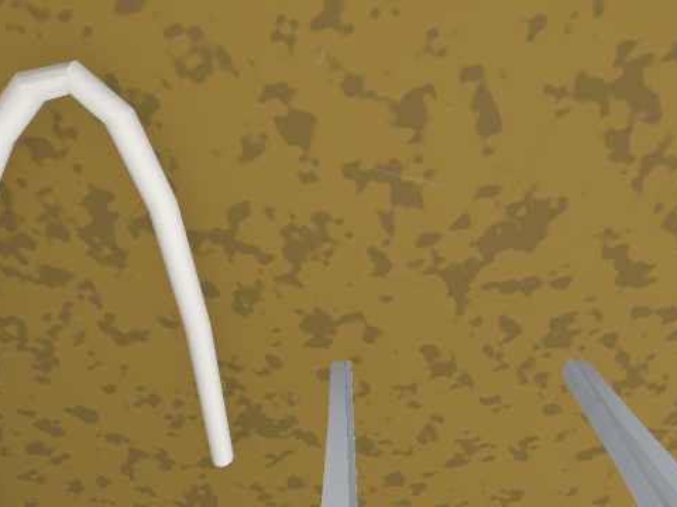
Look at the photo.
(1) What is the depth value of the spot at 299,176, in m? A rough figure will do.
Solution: about 0.09 meters
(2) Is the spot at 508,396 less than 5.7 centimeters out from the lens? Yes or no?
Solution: no
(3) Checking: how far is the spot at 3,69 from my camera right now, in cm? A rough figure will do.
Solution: about 8 centimeters
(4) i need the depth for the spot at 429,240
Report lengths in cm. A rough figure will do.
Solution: about 10 centimeters
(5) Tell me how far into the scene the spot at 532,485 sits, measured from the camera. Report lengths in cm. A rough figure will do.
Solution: about 14 centimeters
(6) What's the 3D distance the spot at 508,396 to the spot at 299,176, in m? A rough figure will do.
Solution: about 0.08 meters
